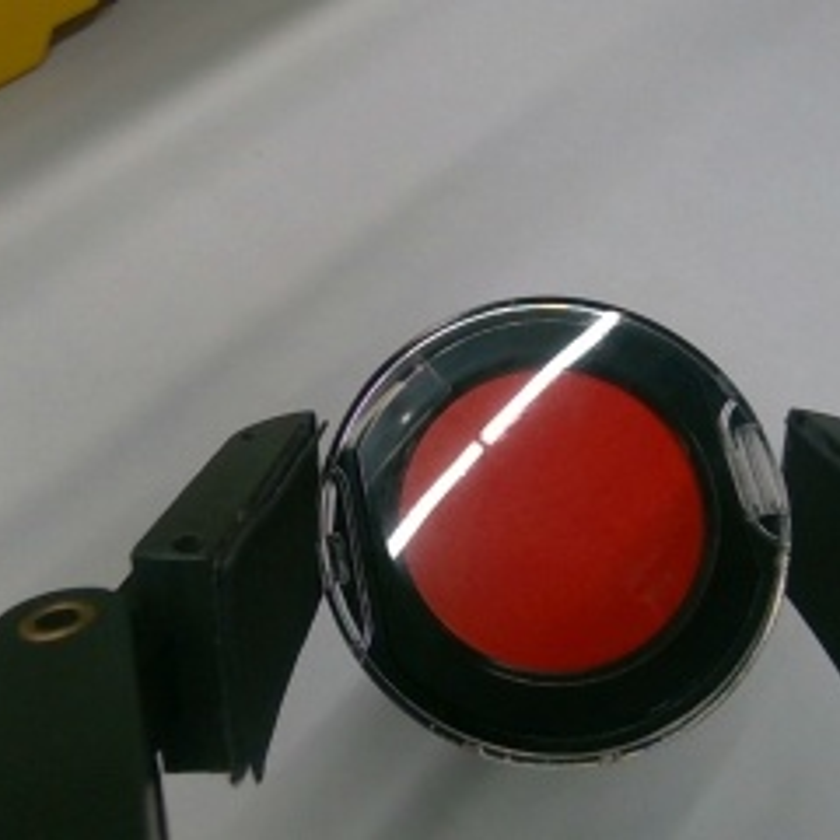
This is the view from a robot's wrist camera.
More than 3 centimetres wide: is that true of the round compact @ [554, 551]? Yes
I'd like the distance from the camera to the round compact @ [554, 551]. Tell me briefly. Along the camera's viewing axis, the round compact @ [554, 551] is 3.3 inches out.
